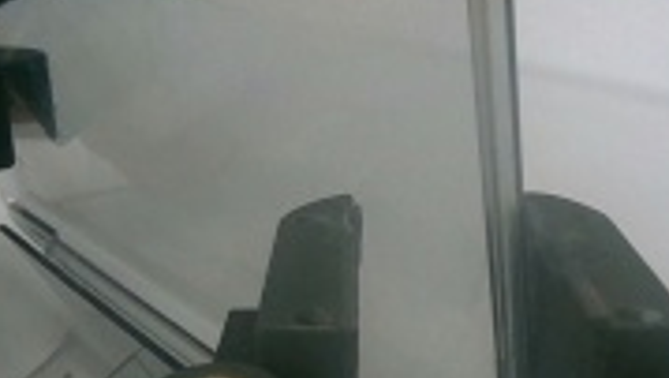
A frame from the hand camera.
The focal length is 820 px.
The camera depth at the spot at <65, 80> is 0.188 m.
Seen from the camera, the spot at <9, 263> lies at a depth of 0.301 m.
From the viewpoint of this photo, the spot at <596, 147> is 0.235 m away.
Seen from the camera, the spot at <599, 72> lies at a depth of 0.262 m.
The depth of the spot at <637, 162> is 0.224 m.
The depth of the spot at <581, 43> is 0.278 m.
